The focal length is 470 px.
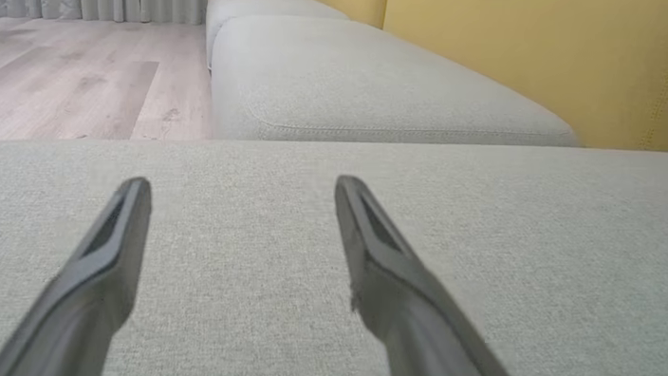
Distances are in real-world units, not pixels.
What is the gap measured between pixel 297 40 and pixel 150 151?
747 mm

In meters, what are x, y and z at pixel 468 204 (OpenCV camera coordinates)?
(0.103, 0.012, 0.392)

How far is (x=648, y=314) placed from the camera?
305mm

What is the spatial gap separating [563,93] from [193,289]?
2.736 feet

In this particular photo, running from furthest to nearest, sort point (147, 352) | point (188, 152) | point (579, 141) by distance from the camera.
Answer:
point (579, 141) → point (188, 152) → point (147, 352)

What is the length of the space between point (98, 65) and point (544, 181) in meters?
2.162

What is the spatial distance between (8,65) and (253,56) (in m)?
1.706

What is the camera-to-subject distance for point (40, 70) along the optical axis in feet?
6.214

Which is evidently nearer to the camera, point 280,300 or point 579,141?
point 280,300

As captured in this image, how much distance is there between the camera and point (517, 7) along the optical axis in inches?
40.26

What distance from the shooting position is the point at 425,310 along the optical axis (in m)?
0.076

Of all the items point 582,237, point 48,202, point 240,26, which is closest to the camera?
point 48,202

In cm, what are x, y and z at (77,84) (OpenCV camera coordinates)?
(-107.8, -43.9, 177.1)

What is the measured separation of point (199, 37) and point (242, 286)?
3031 mm

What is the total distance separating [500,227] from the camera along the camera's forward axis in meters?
0.365

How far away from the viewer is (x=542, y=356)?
0.263 m

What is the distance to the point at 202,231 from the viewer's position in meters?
0.308

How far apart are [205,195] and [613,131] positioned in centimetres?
71.4

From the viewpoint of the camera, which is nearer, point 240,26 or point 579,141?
point 579,141

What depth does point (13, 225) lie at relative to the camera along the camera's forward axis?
11.26 inches

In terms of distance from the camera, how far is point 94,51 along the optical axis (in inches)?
92.35

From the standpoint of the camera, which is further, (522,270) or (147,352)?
(522,270)

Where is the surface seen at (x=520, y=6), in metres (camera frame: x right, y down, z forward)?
(0.379, -0.377, 1.012)
